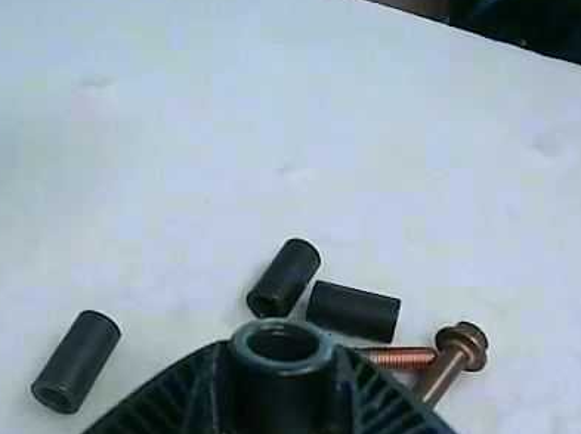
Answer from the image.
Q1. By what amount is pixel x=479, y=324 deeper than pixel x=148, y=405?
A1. 16.5 centimeters.

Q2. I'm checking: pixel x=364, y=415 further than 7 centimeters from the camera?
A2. Yes.

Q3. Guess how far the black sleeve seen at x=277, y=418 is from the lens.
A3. 12.0 centimeters.

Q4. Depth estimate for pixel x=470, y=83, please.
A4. 42.9 centimeters.

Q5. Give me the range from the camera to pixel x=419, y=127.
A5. 38.9 centimeters.

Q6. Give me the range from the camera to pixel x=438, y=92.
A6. 42.0 centimeters.

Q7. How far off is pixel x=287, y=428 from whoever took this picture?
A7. 12.2 centimeters.

